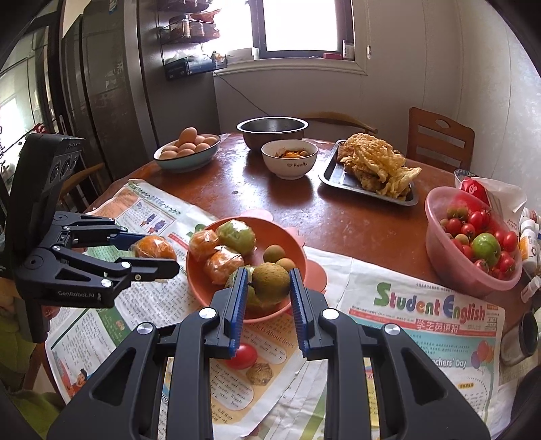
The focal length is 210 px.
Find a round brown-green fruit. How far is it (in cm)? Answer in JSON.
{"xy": [271, 278], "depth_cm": 11.0}
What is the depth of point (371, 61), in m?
0.753
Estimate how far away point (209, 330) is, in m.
0.072
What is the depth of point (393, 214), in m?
0.318
